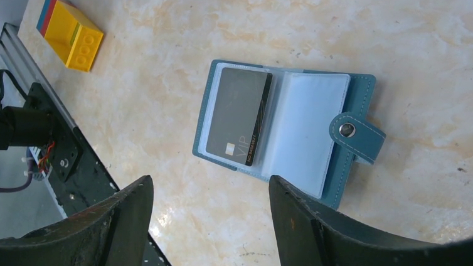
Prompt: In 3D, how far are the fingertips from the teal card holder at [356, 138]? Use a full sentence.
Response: From the fingertips, the distance to the teal card holder at [356, 138] comes to 9.9 centimeters.

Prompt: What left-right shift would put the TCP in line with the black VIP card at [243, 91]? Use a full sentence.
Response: With respect to the gripper tips, the lateral displacement of the black VIP card at [243, 91] is 2.7 centimeters to the right.

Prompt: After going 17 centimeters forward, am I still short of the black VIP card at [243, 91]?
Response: no

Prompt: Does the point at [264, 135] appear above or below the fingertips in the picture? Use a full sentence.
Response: In the picture, the point at [264, 135] is above the fingertips.

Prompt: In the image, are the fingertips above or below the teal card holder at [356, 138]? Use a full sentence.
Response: The fingertips appear below the teal card holder at [356, 138] in the image.

